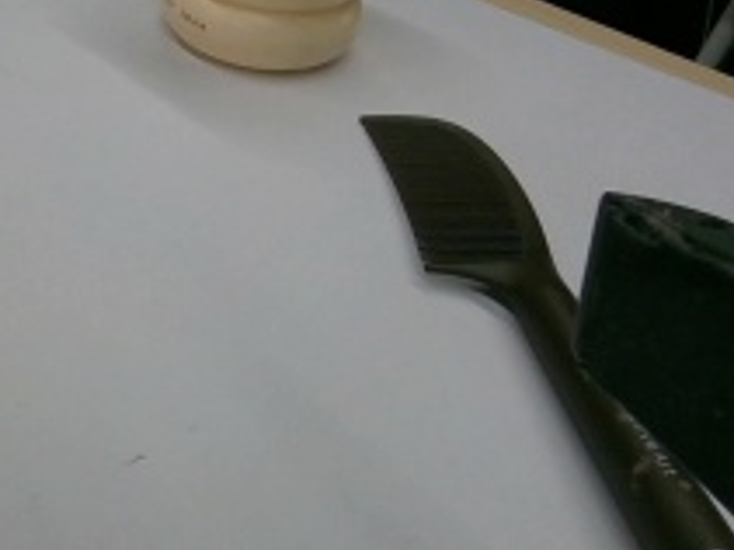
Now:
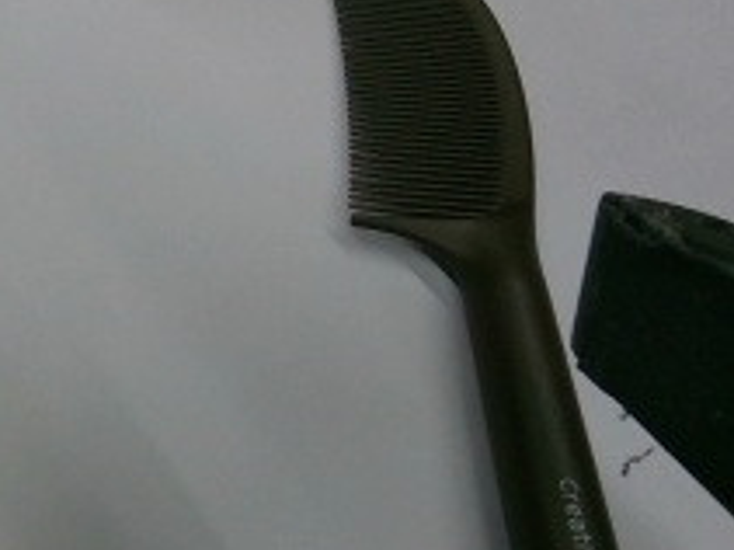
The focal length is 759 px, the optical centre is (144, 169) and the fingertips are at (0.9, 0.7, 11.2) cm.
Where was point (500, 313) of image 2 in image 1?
[551, 324]
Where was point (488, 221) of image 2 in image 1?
[519, 261]
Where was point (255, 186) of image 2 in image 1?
[349, 255]
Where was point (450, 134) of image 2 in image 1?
[475, 208]
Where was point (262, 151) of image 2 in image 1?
[348, 234]
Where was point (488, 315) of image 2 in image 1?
[542, 326]
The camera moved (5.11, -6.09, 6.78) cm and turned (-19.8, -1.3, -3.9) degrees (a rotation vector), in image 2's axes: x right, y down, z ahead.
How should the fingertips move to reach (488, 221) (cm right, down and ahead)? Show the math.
In image 1: (519, 261)
Lens distortion: small
Without the rotation = (519, 261) rotated by (19.8, 1.3, 3.9) degrees = (547, 22)
Shift in y = 22 − 221 = -199 px
Pixels from centre = 22 − 169 = -147 px
Depth = (focal length × move down − pixels from centre × move ahead) ÷ shift = (759 × (-6.09) − (-147) × 6.78) ÷ (-199) = (-4622.31 − (-996.66)) ÷ (-199) = -3625.65 ÷ (-199) = 18.2 cm
Right of the camera = (x − centre x) × depth ÷ focal length = (488 − 144) × 18.2 ÷ 759 = 8.2 cm
Down from the camera = (y − centre y) × depth ÷ focal length = (221 − 169) × 18.2 ÷ 759 = 1.2 cm
Offset = (right, down, depth) − fingertips = (8.2, 1.2, 18.2) − (0.9, 0.7, 11.2) = (7.3, 0.5, 7.0) cm
Between the fingers? no
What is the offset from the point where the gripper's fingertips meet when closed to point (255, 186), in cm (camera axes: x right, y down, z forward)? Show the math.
In image 1: (349, 255)
Lens distortion: small
Without the rotation = (349, 255) rotated by (19.8, 1.3, 3.9) degrees = (374, 4)
Shift in y = 4 − 186 = -182 px
Pixels from centre = 4 − 169 = -165 px
Depth = (focal length × move down − pixels from centre × move ahead) ÷ shift = (759 × (-6.09) − (-165) × 6.78) ÷ (-182) = (-4622.31 − (-1118.7)) ÷ (-182) = -3503.61 ÷ (-182) = 19.3 cm
Right of the camera = (x − centre x) × depth ÷ focal length = (255 − 144) × 19.3 ÷ 759 = 2.8 cm
Down from the camera = (y − centre y) × depth ÷ focal length = (186 − 169) × 19.3 ÷ 759 = 0.4 cm
Offset = (right, down, depth) − fingertips = (2.8, 0.4, 19.3) − (0.9, 0.7, 11.2) = (1.9, -0.3, 8.1) cm
Between the fingers? no
